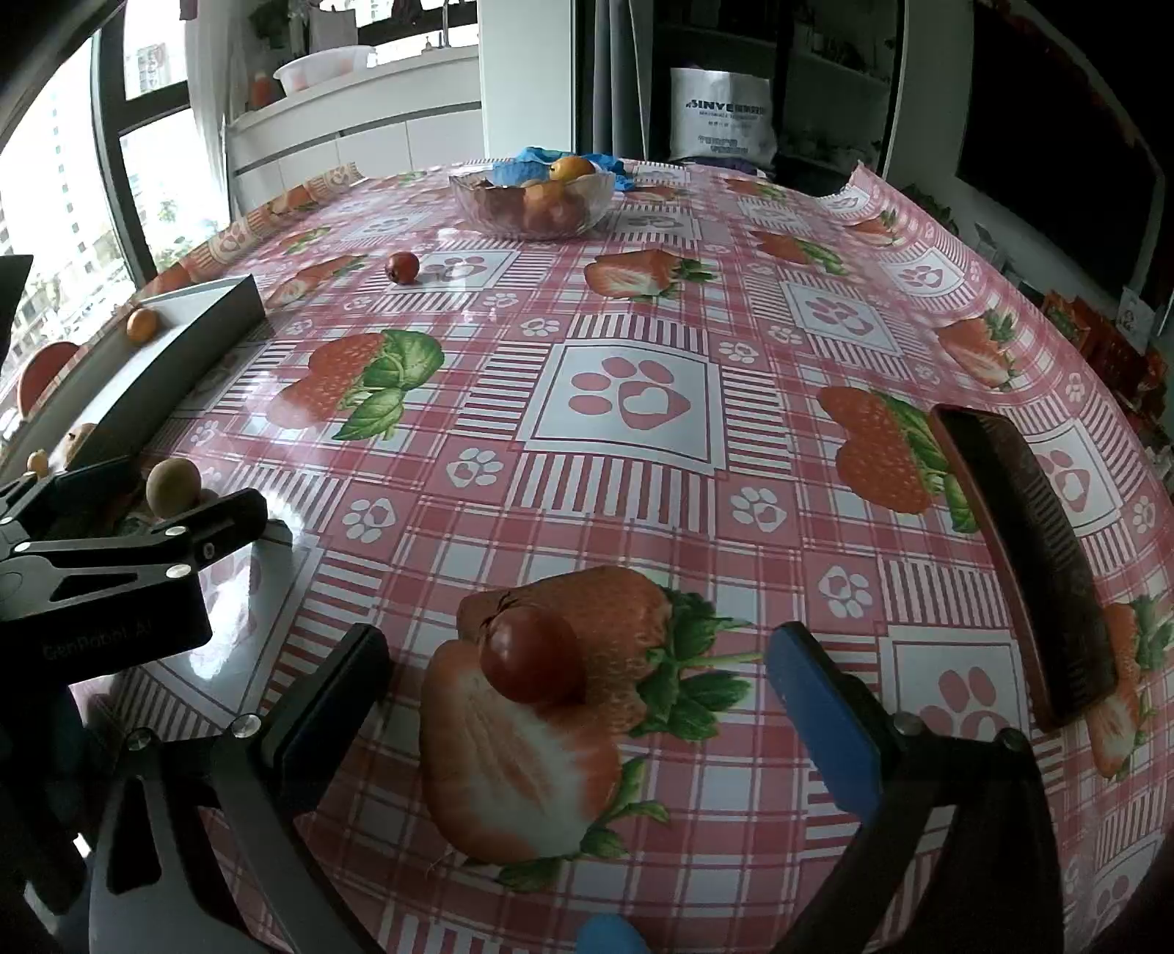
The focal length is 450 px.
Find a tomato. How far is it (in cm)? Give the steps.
Pixel: (532, 660)
Endpoints: (480, 654), (581, 654)
Apparent span = 581 − 480 = 101 px
True span ≈ 2.3 cm
Depth = focal length × true span ÷ apparent span = 450 × 2.3 ÷ 101 = 10.2 cm
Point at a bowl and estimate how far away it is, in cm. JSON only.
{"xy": [544, 210], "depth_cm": 27.0}
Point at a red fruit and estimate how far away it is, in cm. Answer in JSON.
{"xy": [515, 780], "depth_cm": 9.2}
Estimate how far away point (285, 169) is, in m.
1.08
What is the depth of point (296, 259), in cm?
32.4
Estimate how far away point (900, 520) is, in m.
0.14
